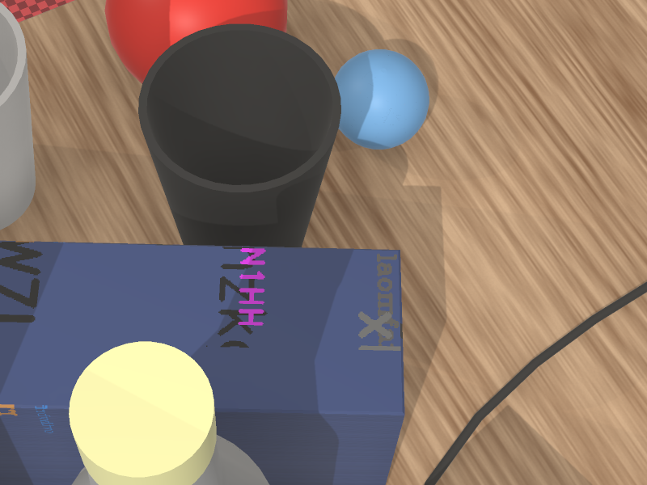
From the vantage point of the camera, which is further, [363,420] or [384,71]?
[384,71]

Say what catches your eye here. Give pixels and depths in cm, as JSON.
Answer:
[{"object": "ball", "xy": [382, 99], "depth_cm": 54.3}]

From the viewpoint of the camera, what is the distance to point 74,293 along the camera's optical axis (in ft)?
1.433

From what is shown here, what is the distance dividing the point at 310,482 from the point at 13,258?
136mm

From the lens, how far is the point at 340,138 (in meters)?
0.580

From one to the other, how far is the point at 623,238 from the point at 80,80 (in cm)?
24.9

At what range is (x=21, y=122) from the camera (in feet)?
1.637

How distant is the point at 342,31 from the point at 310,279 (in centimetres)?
19.8

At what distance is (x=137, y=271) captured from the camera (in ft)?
1.449

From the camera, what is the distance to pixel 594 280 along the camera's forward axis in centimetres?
55.2

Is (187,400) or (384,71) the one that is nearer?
(187,400)

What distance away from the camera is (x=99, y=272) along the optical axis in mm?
441

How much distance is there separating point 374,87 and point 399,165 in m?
0.045

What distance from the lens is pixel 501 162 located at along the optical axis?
0.578 metres

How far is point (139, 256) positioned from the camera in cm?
44.4

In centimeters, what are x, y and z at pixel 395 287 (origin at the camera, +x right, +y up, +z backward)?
(2.4, -1.5, -44.3)

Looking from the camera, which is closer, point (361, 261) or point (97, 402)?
point (97, 402)

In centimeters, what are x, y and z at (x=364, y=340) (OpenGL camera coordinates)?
(1.3, -3.2, -43.3)
